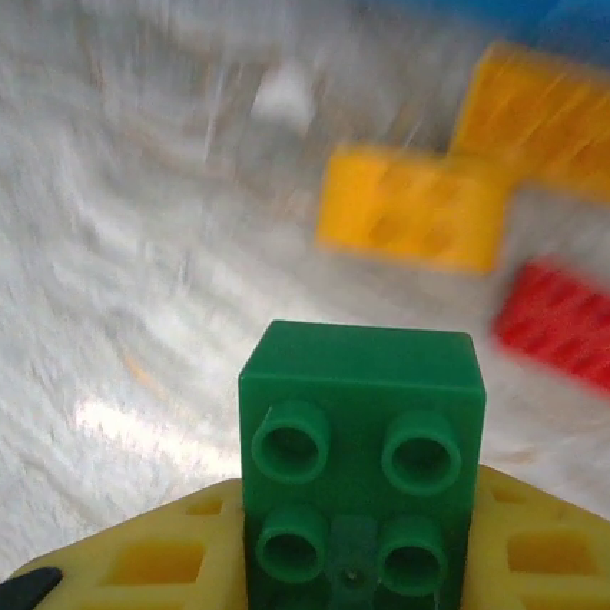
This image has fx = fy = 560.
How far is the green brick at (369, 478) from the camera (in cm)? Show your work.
Real size ≈ 3.0 cm
Edge pixels: (244, 478), (474, 478)
Size in the image = 474 - 244 = 230 px
Depth = focal length * real size / size in the image = 560 * 3.0 / 230 = 7.3 cm
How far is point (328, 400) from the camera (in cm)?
6.9
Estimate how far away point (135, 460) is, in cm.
21.0
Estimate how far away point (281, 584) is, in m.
0.08
